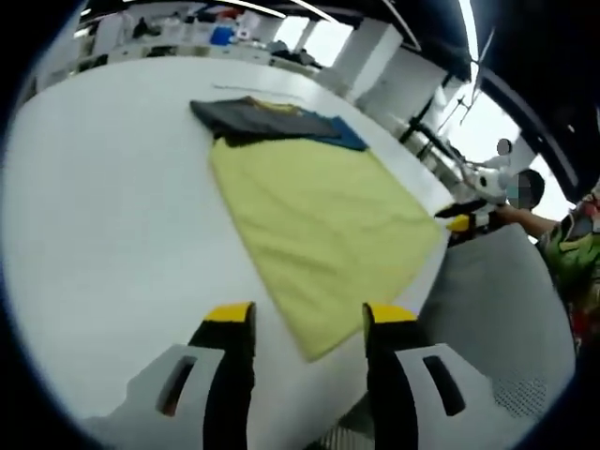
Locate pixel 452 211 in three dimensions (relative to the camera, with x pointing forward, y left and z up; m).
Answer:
(0.348, -0.313, 0.021)

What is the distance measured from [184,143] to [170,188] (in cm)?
8.1

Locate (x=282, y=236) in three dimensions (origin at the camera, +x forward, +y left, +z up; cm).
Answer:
(17.3, 2.2, -1.4)

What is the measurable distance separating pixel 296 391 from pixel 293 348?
33mm

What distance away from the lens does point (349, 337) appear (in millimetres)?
141

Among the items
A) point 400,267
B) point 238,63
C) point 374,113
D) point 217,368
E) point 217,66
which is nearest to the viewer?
point 217,368

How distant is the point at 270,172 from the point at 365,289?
0.526 ft

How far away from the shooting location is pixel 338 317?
0.146 metres

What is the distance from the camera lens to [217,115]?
0.812 feet

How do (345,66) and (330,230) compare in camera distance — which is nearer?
(330,230)

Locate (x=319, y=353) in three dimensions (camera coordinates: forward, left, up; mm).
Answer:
(122, -9, -97)

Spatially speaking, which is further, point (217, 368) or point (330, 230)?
point (330, 230)

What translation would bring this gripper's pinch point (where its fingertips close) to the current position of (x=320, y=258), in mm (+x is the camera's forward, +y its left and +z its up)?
(51, -14, 17)

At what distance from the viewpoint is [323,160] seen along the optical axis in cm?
29.8

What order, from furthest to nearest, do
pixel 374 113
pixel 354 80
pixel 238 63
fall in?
1. pixel 374 113
2. pixel 354 80
3. pixel 238 63

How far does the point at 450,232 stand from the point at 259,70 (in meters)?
0.922

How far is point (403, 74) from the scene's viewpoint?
134.91 inches

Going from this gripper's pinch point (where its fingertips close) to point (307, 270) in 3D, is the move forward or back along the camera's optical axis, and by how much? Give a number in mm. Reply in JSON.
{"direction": "forward", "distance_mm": 38}

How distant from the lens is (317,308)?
0.144 metres

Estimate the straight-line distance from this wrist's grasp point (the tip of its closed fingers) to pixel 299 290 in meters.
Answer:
0.024

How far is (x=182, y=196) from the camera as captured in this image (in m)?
0.153

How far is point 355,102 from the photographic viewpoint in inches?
145.64

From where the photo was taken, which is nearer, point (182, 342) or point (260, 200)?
point (182, 342)

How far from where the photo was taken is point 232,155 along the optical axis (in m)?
0.213

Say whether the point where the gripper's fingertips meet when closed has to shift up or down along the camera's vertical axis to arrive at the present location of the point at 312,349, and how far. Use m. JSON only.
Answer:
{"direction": "down", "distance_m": 0.042}

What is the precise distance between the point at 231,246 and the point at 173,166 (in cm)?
11.2

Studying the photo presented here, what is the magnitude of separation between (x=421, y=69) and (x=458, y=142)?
83.04 inches
